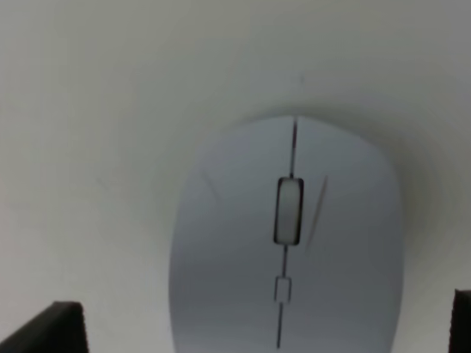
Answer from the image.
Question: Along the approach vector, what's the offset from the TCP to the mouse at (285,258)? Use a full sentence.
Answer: Only counting the approach direction, the mouse at (285,258) is forward of the fingertip plane by 0.013 metres.

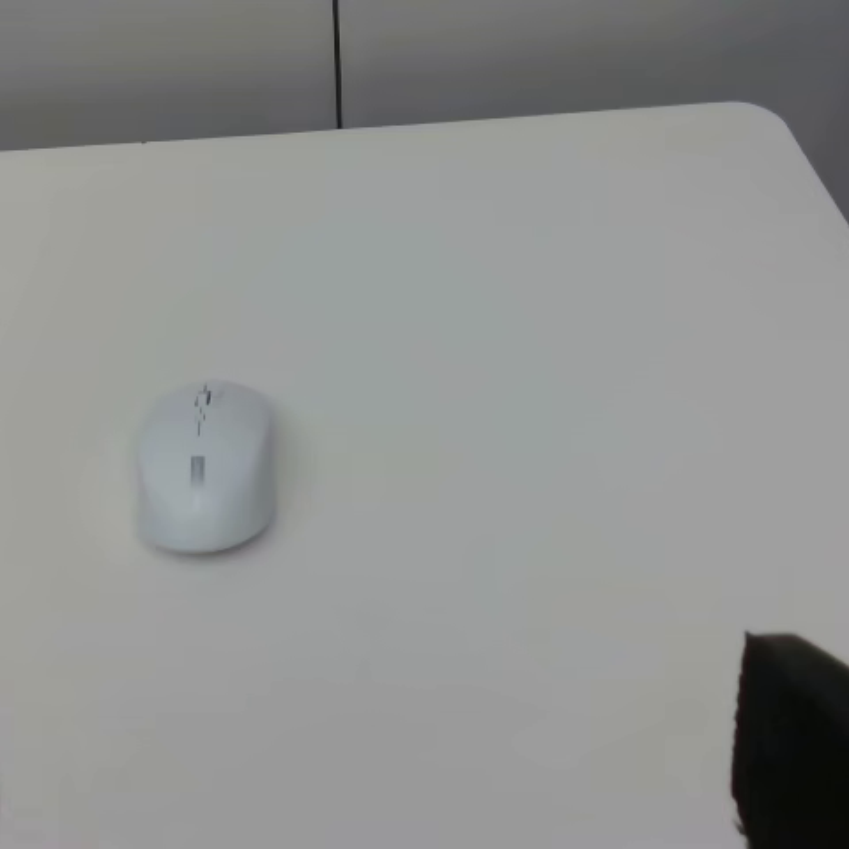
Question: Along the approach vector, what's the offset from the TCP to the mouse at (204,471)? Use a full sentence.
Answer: Only counting the approach direction, the mouse at (204,471) is forward of the fingertip plane by 0.321 metres.

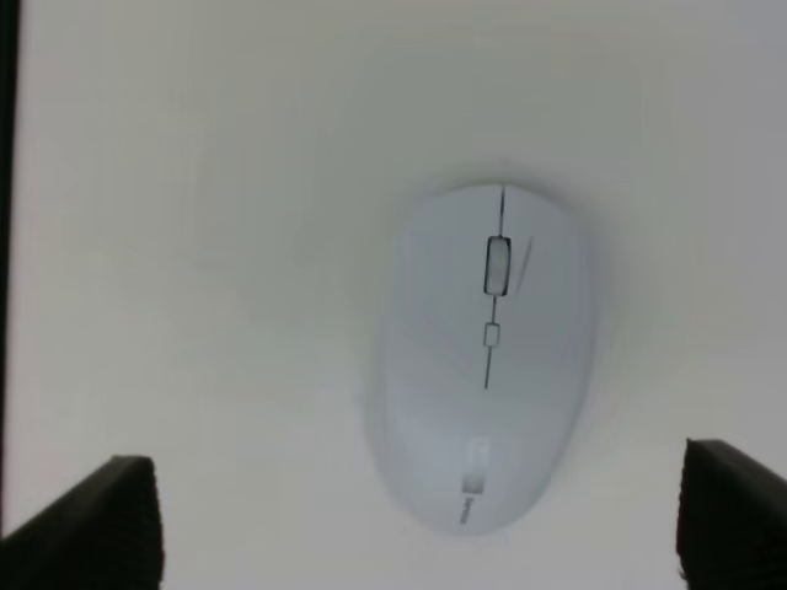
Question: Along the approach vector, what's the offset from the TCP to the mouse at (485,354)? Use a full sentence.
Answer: Only counting the approach direction, the mouse at (485,354) is forward of the fingertip plane by 0.095 metres.

